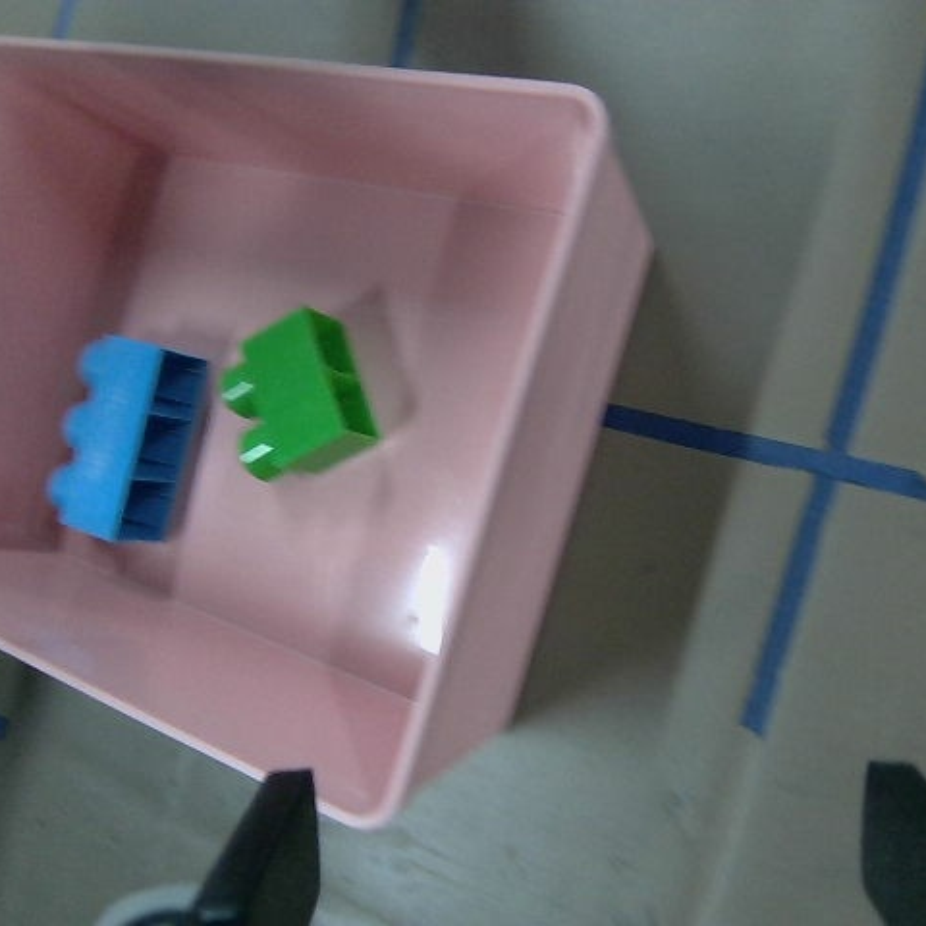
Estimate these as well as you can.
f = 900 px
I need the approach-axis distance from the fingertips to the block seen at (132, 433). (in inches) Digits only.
10.5
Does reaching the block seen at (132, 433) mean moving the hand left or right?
left
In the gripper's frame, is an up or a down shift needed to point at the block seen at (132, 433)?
up
